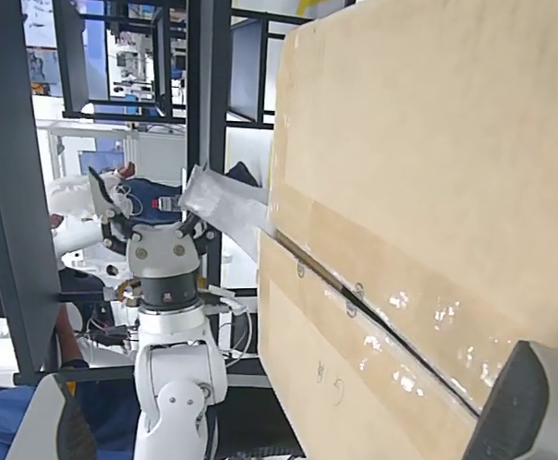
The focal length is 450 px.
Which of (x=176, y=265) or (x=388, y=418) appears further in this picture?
(x=176, y=265)

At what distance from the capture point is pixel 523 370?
0.085 metres

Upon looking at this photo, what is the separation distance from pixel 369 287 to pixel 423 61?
0.085 meters

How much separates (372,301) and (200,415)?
14.58 inches

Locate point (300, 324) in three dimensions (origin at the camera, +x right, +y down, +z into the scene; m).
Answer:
(0.011, 0.058, 0.258)

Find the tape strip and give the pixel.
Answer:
[217, 199]

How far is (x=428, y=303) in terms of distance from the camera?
0.145m

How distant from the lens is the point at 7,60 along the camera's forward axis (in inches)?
30.69

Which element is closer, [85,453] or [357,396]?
[85,453]

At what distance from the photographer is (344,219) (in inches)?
8.24

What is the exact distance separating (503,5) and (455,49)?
0.017 metres

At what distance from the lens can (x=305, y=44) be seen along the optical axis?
264mm

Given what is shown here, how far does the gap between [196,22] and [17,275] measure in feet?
1.866

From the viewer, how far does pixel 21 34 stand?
0.867 meters

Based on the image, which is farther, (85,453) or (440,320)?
(440,320)

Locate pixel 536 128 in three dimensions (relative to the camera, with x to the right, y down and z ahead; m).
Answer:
(0.063, -0.025, 0.110)

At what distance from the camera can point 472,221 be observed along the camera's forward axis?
12.6 cm

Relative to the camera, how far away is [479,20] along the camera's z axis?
131mm
